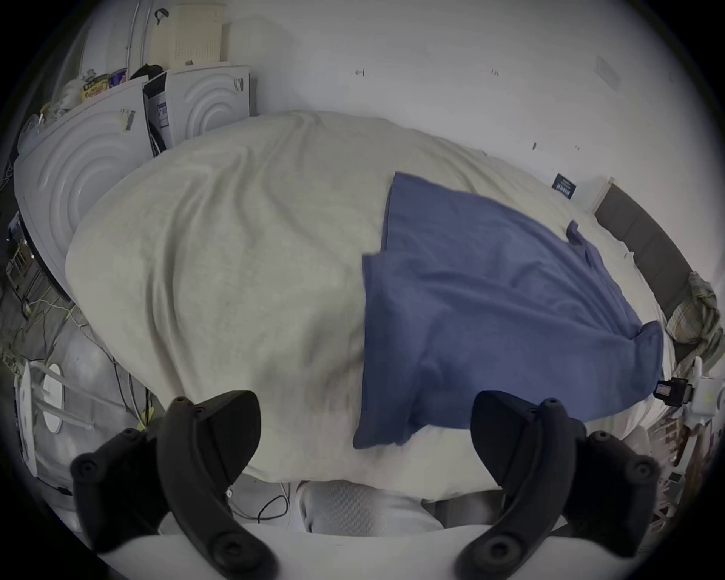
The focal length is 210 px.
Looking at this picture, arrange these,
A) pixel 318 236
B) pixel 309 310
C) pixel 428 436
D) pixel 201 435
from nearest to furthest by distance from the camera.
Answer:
pixel 201 435
pixel 428 436
pixel 309 310
pixel 318 236

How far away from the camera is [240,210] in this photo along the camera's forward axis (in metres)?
0.215

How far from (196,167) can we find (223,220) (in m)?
0.245

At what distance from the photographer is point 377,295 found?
0.171 meters

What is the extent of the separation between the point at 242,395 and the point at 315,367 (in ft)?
0.207

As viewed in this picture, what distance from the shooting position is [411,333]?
151mm

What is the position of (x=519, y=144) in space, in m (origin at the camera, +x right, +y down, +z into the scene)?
(0.826, -0.773, 0.757)

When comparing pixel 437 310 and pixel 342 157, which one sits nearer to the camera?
pixel 437 310

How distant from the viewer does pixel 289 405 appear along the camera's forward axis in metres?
0.119

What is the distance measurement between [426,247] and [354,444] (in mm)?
194

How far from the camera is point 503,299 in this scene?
18.6 centimetres

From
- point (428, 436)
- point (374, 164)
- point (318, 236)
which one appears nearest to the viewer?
point (428, 436)

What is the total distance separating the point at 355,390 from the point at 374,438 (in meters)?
0.034

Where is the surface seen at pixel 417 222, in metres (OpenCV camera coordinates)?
(0.064, -0.079, 0.239)

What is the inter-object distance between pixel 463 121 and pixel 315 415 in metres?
1.255

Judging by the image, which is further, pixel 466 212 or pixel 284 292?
pixel 466 212

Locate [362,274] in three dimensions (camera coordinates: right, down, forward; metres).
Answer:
(-0.001, -0.014, 0.183)

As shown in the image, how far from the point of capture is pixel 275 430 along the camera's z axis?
110mm

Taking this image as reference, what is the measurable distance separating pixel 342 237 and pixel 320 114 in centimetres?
94.5

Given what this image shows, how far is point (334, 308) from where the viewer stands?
0.161 metres

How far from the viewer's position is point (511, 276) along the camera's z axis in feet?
0.654

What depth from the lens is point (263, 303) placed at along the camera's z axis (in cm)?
15.4

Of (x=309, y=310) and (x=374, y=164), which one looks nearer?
(x=309, y=310)
